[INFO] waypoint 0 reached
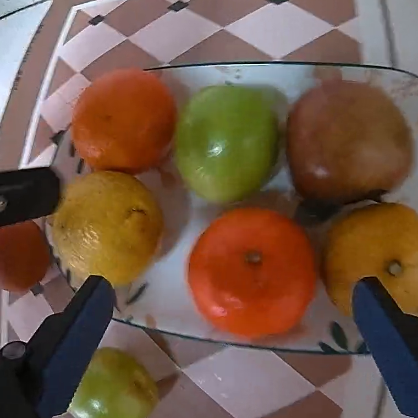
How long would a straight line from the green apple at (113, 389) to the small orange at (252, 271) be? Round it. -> ~10 cm
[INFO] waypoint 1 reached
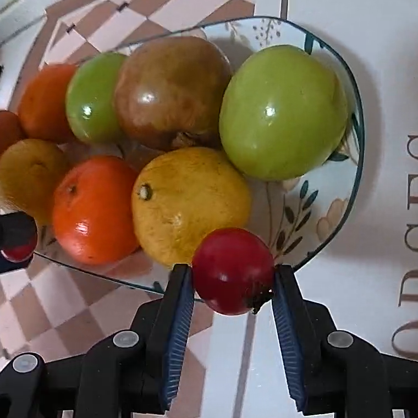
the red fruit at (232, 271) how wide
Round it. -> ~3 cm
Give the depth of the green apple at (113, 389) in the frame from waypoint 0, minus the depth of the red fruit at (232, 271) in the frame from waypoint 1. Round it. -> 4 cm
